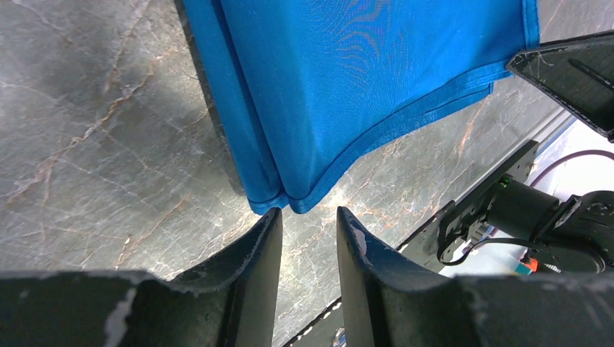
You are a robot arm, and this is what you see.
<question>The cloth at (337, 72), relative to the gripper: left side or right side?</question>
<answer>right</answer>
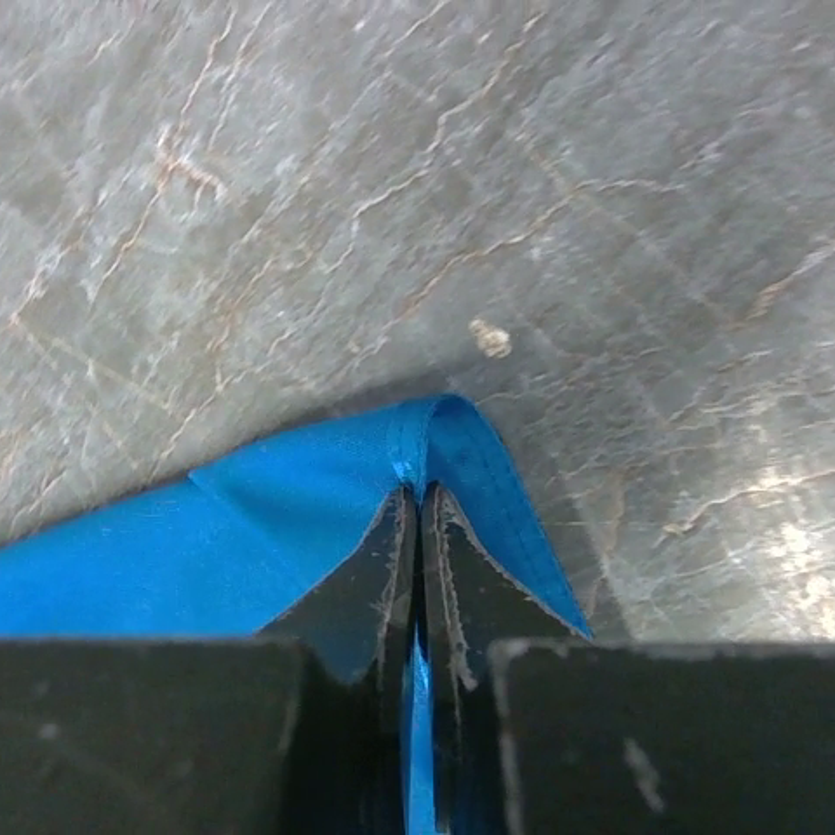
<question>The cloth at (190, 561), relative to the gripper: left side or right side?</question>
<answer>left</answer>
